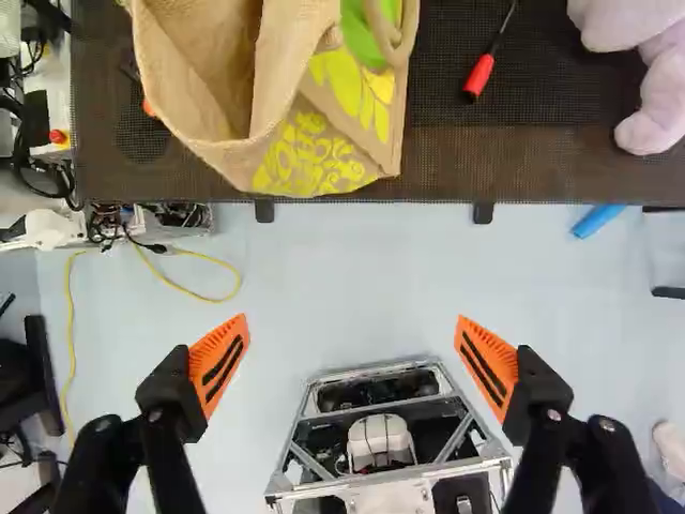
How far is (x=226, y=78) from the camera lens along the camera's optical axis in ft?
0.643

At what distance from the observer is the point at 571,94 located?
393 mm

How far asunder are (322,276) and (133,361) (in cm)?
94.7

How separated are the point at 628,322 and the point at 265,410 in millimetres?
1614

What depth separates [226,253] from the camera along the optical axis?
42.45 inches

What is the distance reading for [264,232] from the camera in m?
1.065

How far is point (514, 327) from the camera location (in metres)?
1.073

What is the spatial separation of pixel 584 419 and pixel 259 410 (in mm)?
1439

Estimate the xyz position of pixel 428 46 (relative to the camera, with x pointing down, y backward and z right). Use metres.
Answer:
(-0.342, -0.392, 0.118)

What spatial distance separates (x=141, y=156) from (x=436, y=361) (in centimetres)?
112.3

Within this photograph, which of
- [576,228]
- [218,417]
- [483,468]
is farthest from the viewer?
[218,417]

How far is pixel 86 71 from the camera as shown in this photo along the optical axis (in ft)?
1.320

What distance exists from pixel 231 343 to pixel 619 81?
0.646 m

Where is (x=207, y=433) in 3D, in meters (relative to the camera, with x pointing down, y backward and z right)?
(0.758, -1.155, -0.664)

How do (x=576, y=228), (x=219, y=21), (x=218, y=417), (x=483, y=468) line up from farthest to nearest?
1. (x=218, y=417)
2. (x=576, y=228)
3. (x=483, y=468)
4. (x=219, y=21)

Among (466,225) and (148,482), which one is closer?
(466,225)

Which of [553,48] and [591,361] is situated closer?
[553,48]

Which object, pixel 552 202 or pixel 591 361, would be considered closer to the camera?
pixel 552 202

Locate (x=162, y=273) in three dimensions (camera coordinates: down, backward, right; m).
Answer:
(0.028, -1.093, -0.819)

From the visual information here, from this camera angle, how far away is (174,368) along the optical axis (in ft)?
0.402

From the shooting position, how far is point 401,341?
43.05 inches

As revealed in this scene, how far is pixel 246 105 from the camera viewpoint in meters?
0.228

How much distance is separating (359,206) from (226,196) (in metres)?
0.675
